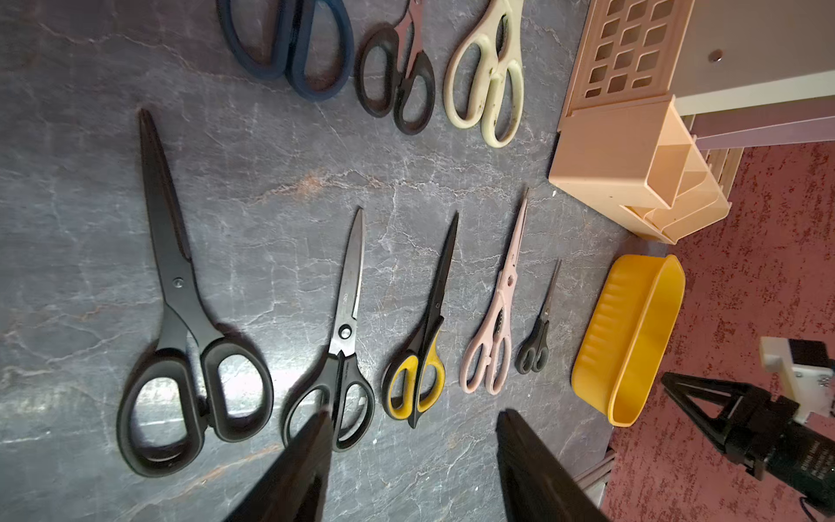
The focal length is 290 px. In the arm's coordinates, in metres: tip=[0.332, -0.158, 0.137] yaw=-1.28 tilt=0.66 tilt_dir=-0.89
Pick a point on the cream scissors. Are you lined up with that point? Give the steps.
Cream scissors: at (494, 330)
Going straight down, the gripper lands at: (304, 302)
Offset right in the image ~ 0.194 m
Offset up in the image ~ -0.074 m
Image right, in the arm's axes = (cos(yaw), sin(yaw)) = (cos(-1.28), sin(-1.28)) = (0.287, -0.958)
Image up, in the arm's axes = (-sin(yaw), cos(yaw)) = (0.958, 0.287)
Move = offset right * image right + offset up * image up = 0.194 * (0.287, -0.958) + (-0.074) * (0.958, 0.287) = (-0.015, -0.207) m
Target = tip + move = (0.332, -0.158) + (-0.015, -0.207) = (0.317, -0.365) m
Length of the move = sqrt((-0.015)**2 + (-0.207)**2) = 0.208 m
Lined up (within 0.02 m)? 0.208 >= 0.02, so no
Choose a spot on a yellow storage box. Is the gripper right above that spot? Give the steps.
Yellow storage box: at (639, 303)
Going straight down, the gripper lands at: (304, 302)
Offset right in the image ~ 0.421 m
Offset up in the image ~ -0.078 m
Image right, in the arm's axes = (cos(yaw), sin(yaw)) = (cos(-1.28), sin(-1.28)) = (0.287, -0.958)
Image up, in the arm's axes = (-sin(yaw), cos(yaw)) = (0.958, 0.287)
Move = offset right * image right + offset up * image up = 0.421 * (0.287, -0.958) + (-0.078) * (0.958, 0.287) = (0.046, -0.426) m
Target = tip + move = (0.332, -0.158) + (0.046, -0.426) = (0.378, -0.584) m
Length of the move = sqrt(0.046**2 + (-0.426)**2) = 0.428 m
Lined up (within 0.02 m)? 0.428 >= 0.02, so no
